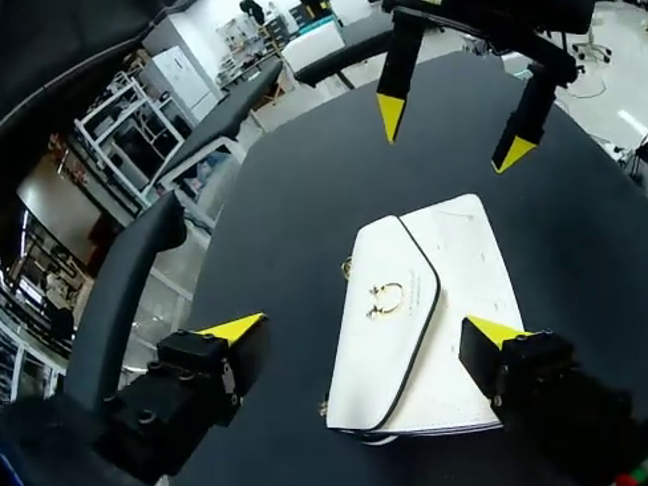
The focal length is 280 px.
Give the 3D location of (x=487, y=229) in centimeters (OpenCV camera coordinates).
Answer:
(13.3, -1.0, 20.2)

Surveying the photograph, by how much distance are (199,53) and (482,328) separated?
616.0 centimetres

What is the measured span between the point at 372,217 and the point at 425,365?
0.238 m

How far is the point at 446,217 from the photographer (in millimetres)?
233

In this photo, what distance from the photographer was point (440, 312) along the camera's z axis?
6.95 inches

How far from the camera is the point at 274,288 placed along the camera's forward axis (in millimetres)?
384

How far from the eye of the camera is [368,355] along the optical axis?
18.2 cm

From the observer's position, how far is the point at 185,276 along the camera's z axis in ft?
7.636

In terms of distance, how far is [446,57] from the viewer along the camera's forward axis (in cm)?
56.8

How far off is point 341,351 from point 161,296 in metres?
2.434

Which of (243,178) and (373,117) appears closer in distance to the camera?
(373,117)

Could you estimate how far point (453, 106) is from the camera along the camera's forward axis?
42.1 cm

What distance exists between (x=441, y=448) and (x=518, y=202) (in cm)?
26.4

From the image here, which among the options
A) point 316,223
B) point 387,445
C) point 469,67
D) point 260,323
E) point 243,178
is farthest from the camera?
point 243,178

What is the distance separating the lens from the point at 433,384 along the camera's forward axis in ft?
0.477

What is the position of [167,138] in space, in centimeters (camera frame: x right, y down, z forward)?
(-239.1, -147.6, 353.7)

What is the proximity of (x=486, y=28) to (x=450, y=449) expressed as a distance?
0.312 m

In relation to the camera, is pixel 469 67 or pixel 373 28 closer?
pixel 469 67

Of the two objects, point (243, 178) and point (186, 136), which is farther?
point (186, 136)

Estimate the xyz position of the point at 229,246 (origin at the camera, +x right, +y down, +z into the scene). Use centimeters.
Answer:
(-18.3, 0.8, 52.0)

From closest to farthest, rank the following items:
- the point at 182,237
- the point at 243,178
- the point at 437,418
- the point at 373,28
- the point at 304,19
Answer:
the point at 437,418
the point at 243,178
the point at 182,237
the point at 373,28
the point at 304,19

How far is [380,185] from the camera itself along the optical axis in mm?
395

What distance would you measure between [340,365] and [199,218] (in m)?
1.233
